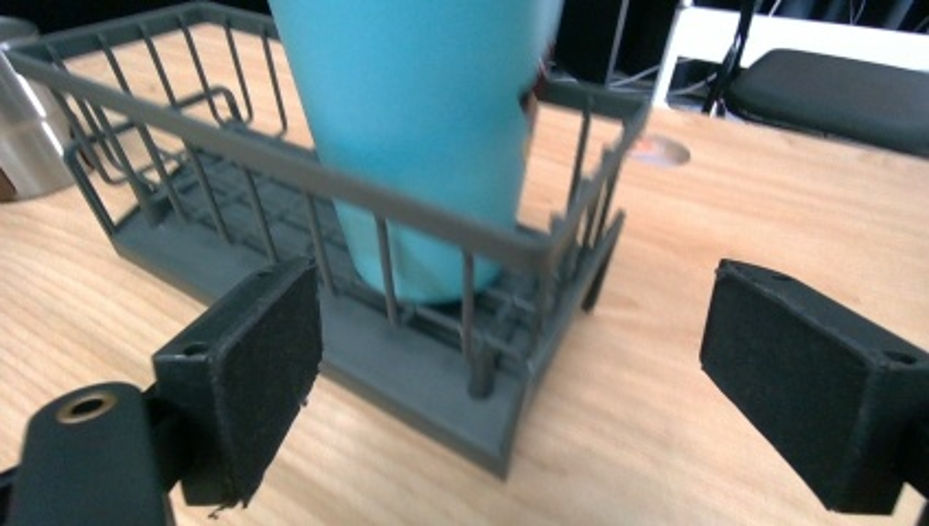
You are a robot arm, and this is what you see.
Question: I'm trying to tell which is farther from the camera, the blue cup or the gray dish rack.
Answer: the gray dish rack

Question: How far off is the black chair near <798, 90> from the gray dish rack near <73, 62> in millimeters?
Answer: about 1082 mm

